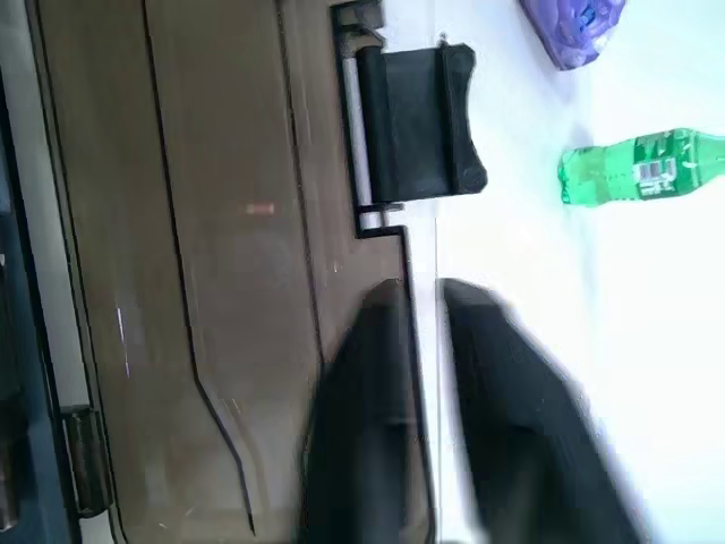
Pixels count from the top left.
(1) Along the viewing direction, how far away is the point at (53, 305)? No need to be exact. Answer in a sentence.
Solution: The z-distance from the camera to the point at (53, 305) is 0.12m.
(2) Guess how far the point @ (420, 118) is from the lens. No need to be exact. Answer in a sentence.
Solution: The distance from the camera to the point @ (420, 118) is 0.11m.
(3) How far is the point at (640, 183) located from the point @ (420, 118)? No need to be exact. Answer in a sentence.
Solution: The direct distance between the point at (640, 183) and the point @ (420, 118) works out to 0.40m.
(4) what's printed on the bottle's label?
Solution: There's a black-and-white barcode on it.
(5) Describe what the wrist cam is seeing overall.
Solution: A brown panel with dark grooves fills much of the left side, with a black hinge-like part at its upper right edge. On the white surface to the right there's a green plastic bottle lying on its side and a crinkled purple item at the top. Two blurry dark gripper fingers come up from the bottom.
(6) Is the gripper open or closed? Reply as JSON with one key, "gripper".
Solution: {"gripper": "open"}
